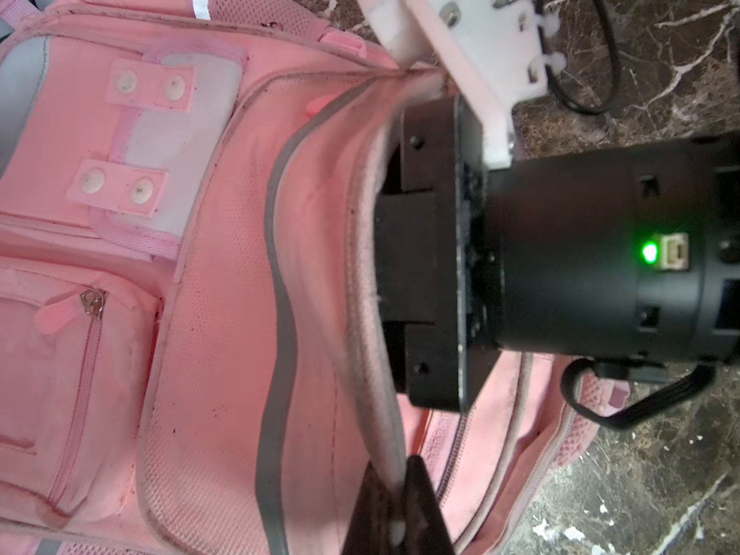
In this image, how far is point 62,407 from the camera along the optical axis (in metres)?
0.187

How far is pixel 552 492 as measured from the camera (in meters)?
0.249

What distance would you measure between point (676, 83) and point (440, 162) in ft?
1.221

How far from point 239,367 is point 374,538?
120mm

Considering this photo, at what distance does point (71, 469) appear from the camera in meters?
0.182

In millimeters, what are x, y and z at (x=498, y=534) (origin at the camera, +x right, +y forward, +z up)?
(74, 193, -138)

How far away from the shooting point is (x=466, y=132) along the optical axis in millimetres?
84

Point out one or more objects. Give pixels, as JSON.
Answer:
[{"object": "curving silver reflective strip", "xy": [280, 354]}]

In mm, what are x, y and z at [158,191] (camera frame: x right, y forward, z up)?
(-115, 200, 44)

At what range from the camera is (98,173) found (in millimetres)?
209

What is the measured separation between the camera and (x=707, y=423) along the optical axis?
0.254 meters

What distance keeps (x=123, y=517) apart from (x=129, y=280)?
0.362ft

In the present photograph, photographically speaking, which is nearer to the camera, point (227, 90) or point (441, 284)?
point (441, 284)

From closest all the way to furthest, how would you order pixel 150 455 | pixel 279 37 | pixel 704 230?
pixel 704 230
pixel 150 455
pixel 279 37

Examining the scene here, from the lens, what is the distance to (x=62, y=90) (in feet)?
0.754

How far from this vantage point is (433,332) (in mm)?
82

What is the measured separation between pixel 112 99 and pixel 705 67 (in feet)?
1.582

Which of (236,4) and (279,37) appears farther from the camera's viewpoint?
(236,4)
